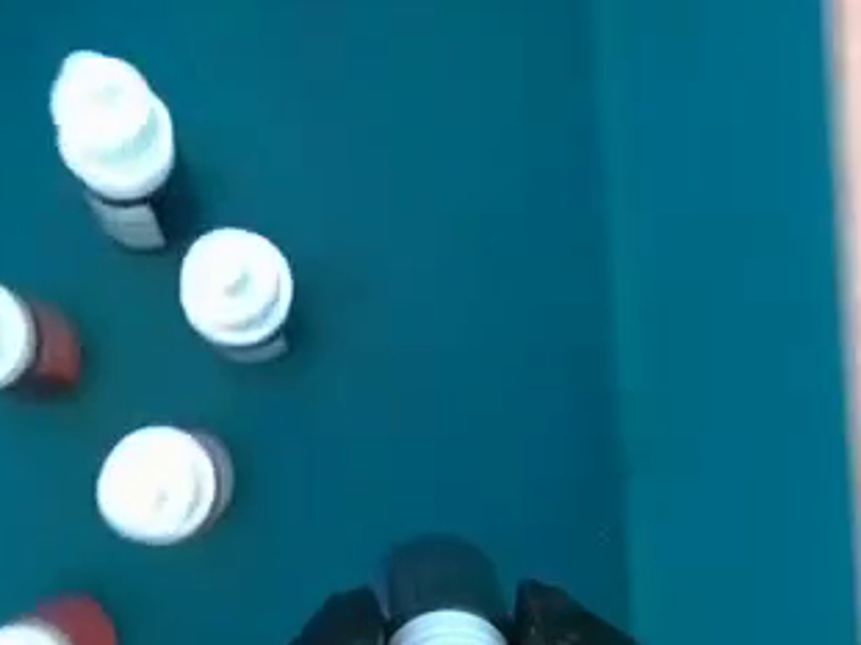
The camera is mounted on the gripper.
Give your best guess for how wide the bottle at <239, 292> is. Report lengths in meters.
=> The bottle at <239, 292>: about 0.017 m.
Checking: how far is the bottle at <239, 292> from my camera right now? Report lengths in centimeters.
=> Somewhere near 14.0 cm.
